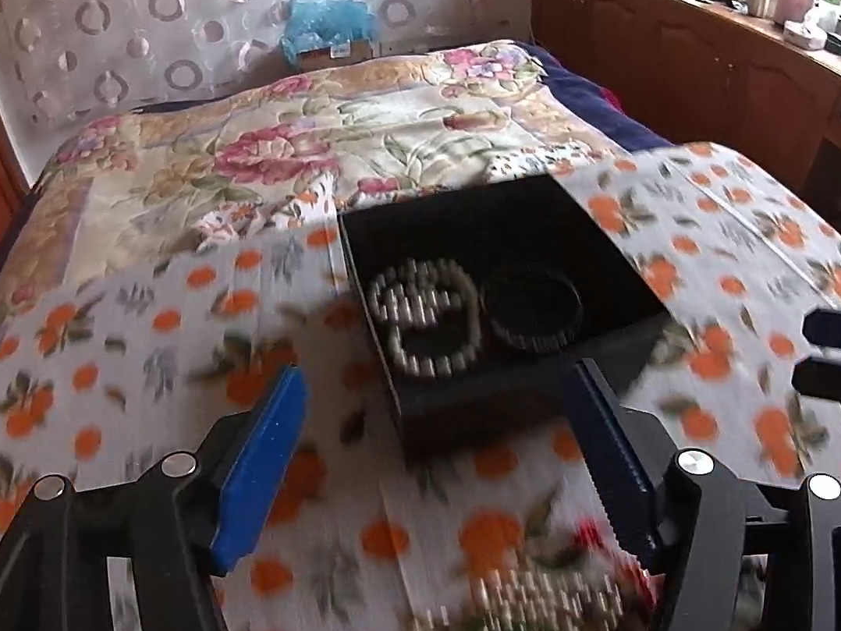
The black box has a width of 5.4 in.
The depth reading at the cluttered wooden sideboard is 50.4 in.
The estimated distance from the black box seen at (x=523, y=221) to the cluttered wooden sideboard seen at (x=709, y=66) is 55.2 in.
